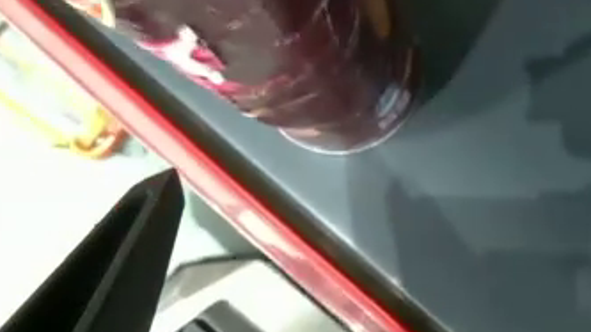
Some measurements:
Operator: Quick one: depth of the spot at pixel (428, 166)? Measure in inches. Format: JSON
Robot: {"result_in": 9.0}
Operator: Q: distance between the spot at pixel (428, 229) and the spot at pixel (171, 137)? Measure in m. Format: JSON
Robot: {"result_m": 0.113}
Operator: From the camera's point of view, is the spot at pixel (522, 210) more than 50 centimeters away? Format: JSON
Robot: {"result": false}
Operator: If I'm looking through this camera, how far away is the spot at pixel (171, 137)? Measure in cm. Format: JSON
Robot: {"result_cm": 25.0}
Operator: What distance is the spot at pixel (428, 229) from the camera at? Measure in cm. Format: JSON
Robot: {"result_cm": 22.3}
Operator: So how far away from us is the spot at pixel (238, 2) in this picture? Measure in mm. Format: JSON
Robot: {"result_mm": 116}
